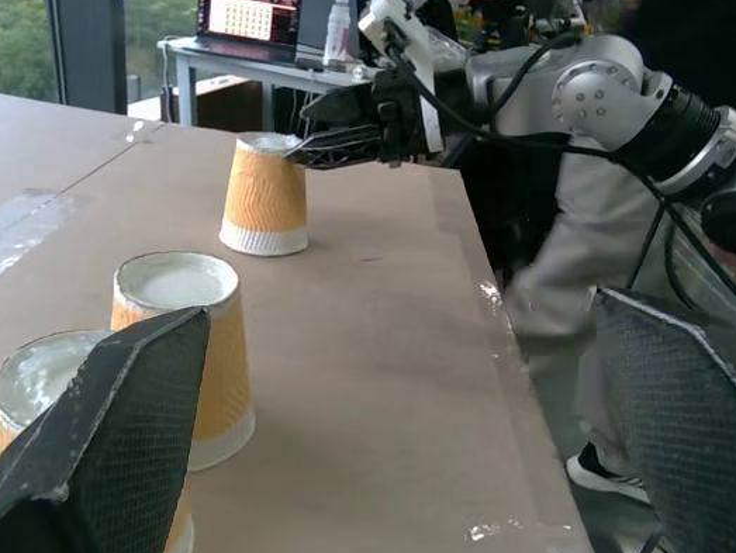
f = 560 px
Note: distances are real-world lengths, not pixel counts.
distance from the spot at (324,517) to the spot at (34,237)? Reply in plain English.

From the spot at (324,517) to the spot at (34,237) it is 0.319 meters.

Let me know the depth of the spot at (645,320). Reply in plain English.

The spot at (645,320) appears at a camera distance of 0.086 meters.

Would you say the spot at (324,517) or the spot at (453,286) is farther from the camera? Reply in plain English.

Of the pair the spot at (324,517) and the spot at (453,286), the one farther out is the spot at (453,286).

